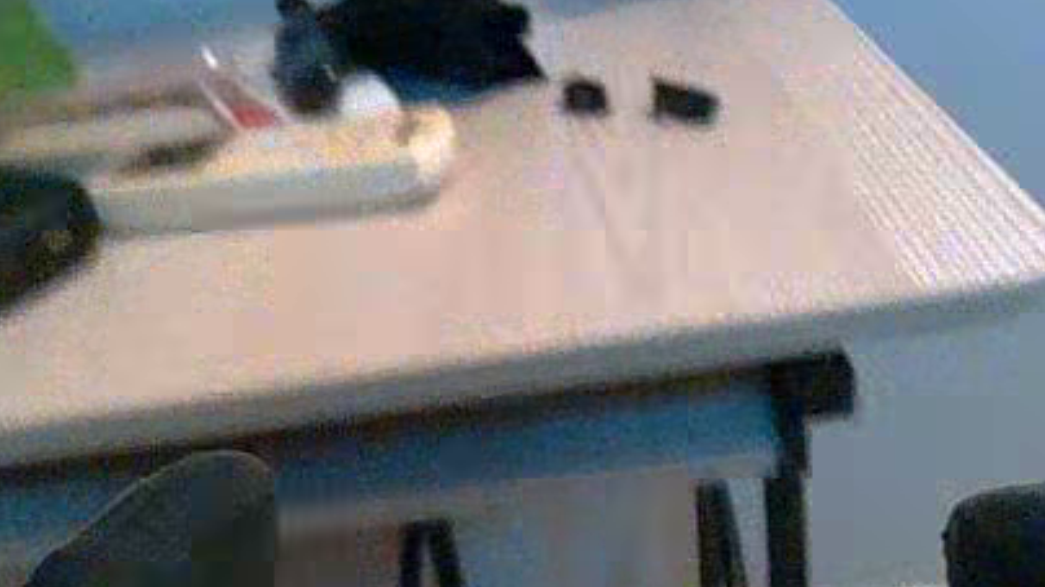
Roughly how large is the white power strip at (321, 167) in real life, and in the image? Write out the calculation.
Actual size ≈ 12.8 cm
Edges: (93, 198), (454, 150)
Size in the image = sqrt((454 - 93)^2 + (198 - 150)^2) = 364 px
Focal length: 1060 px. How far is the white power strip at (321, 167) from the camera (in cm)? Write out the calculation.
Depth = focal length * actual size / size in the image = 1060 * 12.8 / 364 = 37.3 cm
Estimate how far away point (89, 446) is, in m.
0.292
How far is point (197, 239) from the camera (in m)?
0.356
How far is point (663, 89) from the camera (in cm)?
40.7
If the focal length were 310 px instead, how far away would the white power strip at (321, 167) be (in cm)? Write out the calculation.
Depth = focal length * actual size / size in the image = 310 * 12.8 / 364 = 10.9 cm
